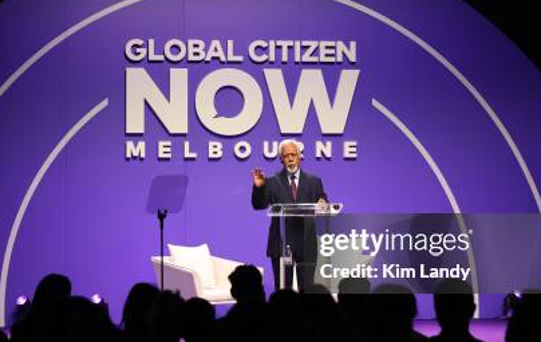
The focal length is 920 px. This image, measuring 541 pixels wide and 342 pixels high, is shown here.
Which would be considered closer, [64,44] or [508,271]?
[508,271]

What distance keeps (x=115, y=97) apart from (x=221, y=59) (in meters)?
1.09

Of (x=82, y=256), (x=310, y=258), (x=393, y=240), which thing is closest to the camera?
(x=393, y=240)

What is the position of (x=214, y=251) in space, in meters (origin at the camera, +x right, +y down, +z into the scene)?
(-0.53, 0.77, 8.74)

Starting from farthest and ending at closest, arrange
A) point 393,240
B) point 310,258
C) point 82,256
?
point 82,256
point 310,258
point 393,240

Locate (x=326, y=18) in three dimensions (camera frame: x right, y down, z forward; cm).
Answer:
(55, -150, 907)

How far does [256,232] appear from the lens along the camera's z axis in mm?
8841

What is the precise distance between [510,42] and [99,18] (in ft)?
13.3

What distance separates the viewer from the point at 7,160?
8679 millimetres

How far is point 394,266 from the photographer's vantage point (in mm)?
5147

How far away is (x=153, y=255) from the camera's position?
874 centimetres

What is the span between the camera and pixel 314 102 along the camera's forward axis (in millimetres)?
9017

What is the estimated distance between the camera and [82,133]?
876cm

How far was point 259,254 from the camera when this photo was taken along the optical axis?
28.9 ft

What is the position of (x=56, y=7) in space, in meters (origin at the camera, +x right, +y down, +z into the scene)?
(-2.07, -1.59, 8.82)

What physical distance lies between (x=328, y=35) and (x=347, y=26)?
0.21m

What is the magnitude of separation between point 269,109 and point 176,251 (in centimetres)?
170

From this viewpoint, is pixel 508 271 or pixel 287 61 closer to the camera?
pixel 508 271

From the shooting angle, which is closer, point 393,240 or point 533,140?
point 393,240

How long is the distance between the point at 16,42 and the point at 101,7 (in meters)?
0.88

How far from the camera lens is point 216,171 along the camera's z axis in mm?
8900

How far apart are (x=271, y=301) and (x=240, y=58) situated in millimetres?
5882

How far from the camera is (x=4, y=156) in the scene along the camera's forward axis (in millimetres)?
8678
